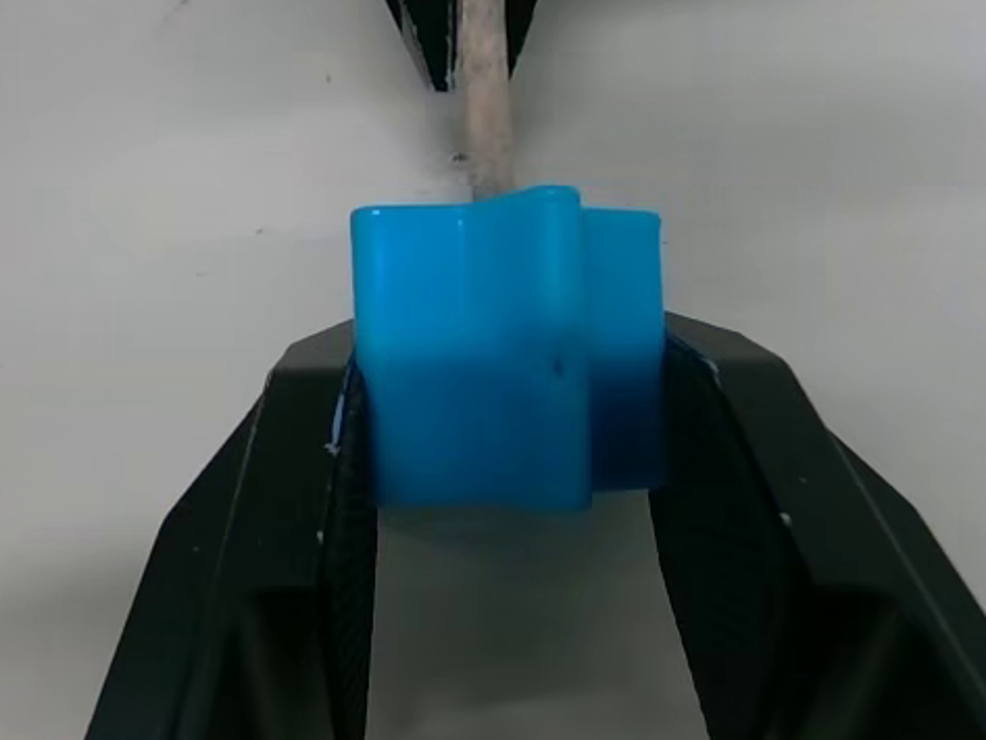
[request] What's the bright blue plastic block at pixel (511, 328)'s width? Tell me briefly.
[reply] Just about 3.0cm.
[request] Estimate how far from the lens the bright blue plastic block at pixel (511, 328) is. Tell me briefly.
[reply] 7.5cm.
